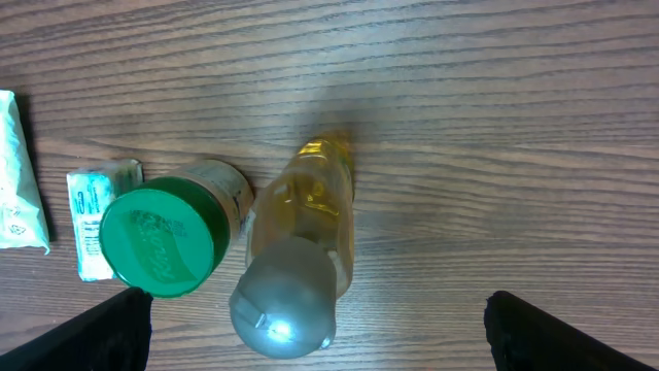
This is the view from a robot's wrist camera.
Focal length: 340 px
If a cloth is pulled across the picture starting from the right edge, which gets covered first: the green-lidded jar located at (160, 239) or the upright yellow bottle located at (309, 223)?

The upright yellow bottle.

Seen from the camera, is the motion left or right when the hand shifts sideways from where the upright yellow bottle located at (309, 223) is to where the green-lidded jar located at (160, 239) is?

Left.

